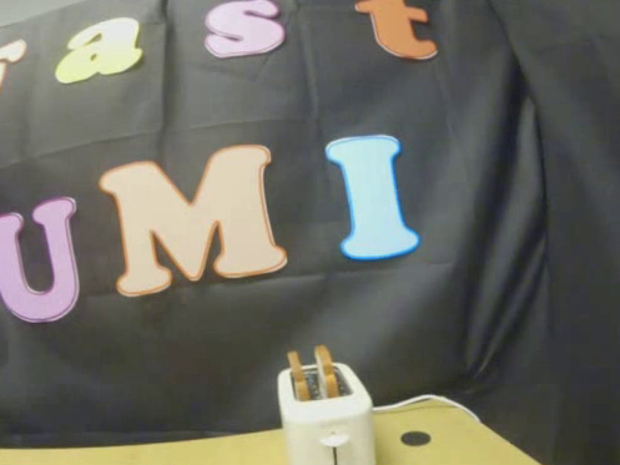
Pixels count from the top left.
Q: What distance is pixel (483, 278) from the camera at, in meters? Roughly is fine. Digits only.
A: 0.84
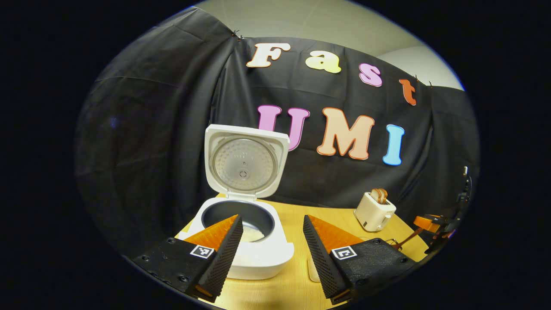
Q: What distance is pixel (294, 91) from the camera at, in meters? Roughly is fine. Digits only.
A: 0.68
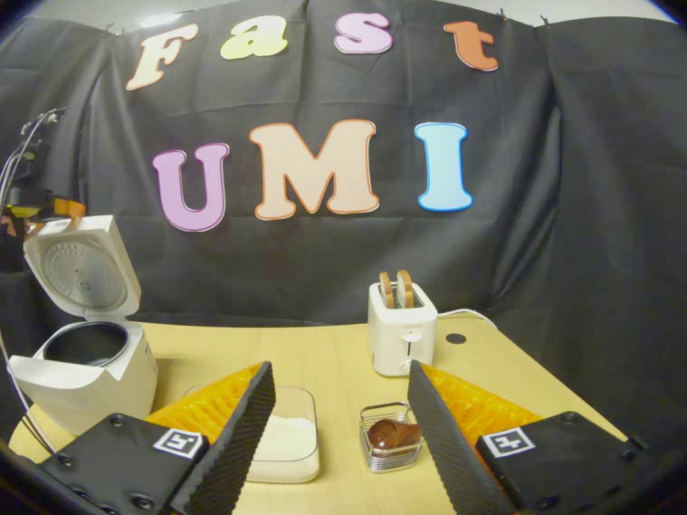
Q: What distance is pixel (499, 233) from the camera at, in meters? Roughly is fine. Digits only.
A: 0.81
